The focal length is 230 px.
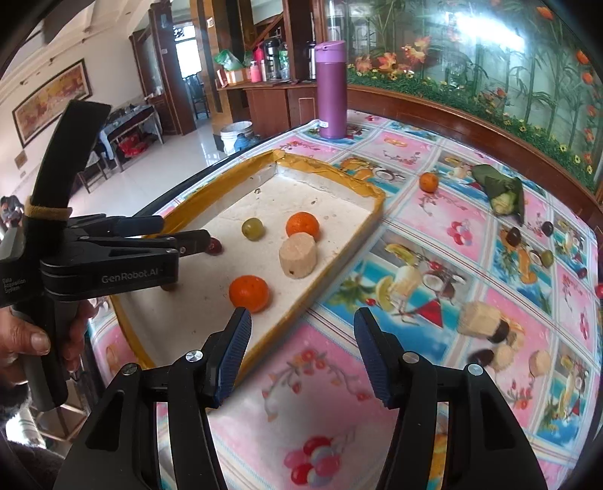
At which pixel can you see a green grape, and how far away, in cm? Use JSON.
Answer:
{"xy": [251, 228], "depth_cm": 25.3}

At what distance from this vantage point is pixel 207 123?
3298 mm

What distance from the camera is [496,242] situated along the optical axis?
23.2cm

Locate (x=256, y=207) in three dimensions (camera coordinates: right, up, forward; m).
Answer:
(-0.057, 0.059, 0.300)

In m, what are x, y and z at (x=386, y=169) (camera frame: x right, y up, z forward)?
(0.146, 0.138, 0.352)

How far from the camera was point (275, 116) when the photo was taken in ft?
4.589

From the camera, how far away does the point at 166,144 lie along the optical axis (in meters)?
2.882

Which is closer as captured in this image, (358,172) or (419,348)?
(419,348)

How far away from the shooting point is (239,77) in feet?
4.746

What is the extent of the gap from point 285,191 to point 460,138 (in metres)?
1.092

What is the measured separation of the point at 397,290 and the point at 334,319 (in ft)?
0.224

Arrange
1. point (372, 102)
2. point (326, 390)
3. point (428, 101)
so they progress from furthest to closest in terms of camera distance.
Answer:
point (372, 102) → point (428, 101) → point (326, 390)

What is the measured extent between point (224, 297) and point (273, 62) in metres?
1.828

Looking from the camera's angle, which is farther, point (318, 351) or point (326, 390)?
point (318, 351)

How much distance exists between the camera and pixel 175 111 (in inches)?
107.90

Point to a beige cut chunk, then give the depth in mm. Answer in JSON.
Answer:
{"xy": [298, 255], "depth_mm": 207}

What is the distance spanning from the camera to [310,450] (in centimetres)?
12.2

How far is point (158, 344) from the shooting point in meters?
0.182

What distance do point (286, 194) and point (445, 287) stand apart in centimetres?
23.3
